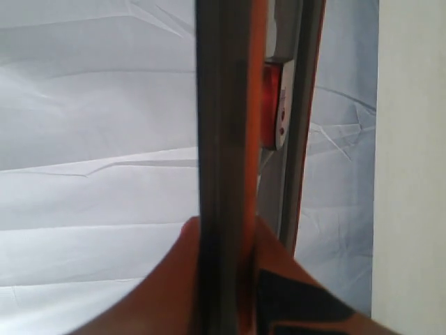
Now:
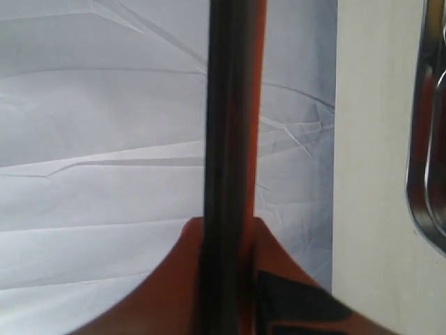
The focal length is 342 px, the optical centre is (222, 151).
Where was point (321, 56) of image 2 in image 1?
[361, 56]
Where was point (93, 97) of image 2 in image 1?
[130, 98]
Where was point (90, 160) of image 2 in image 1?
[127, 160]
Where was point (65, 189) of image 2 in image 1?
[102, 188]
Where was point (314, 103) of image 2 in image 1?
[353, 104]
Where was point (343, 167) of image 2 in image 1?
[386, 171]
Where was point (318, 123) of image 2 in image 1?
[357, 125]
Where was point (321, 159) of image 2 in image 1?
[360, 162]
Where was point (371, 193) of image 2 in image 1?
[417, 198]
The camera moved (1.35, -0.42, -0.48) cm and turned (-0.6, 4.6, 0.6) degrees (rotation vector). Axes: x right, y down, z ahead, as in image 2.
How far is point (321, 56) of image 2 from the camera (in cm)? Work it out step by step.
Match in image 1: (361, 56)
Lens distortion: small
With the camera's turn undone = (361, 56) rotated by (0.6, -4.6, -0.6) degrees = (329, 54)
Disparity in x = 329 - 321 = 8 px, too small to triangulate
Depth ≈ 63.3 cm
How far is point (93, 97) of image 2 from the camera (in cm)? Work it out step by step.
Match in image 1: (130, 98)
Lens distortion: small
With the camera's turn undone = (130, 98) rotated by (0.6, -4.6, -0.6) degrees = (99, 94)
Disparity in x = 99 - 93 = 6 px, too small to triangulate
Depth ≈ 61.0 cm
